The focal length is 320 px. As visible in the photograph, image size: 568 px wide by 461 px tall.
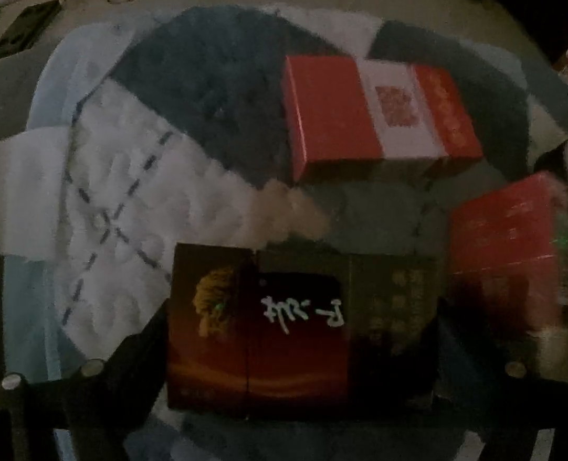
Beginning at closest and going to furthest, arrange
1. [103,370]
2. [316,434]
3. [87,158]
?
1. [103,370]
2. [316,434]
3. [87,158]

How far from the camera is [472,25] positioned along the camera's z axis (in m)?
1.151

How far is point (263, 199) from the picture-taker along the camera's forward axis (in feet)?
0.448

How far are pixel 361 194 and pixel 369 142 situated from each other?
26 millimetres

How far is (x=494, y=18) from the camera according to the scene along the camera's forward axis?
123.3cm

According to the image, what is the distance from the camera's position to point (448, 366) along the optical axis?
82 millimetres

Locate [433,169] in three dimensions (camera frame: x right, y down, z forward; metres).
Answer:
(0.071, -0.028, 0.139)

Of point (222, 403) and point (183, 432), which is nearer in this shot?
point (222, 403)

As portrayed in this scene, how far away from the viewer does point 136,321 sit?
117mm

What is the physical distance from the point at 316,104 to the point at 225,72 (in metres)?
0.060

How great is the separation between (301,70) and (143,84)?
3.30 inches

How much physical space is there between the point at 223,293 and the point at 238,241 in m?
0.042

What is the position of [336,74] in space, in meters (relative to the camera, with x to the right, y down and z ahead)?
(0.023, -0.071, 0.133)

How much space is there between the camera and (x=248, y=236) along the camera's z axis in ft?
0.431

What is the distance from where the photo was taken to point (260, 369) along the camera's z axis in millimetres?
85

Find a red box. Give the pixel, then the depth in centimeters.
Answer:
(509, 247), 9.9 centimeters

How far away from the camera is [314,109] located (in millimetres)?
126

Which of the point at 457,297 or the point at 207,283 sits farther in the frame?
the point at 457,297
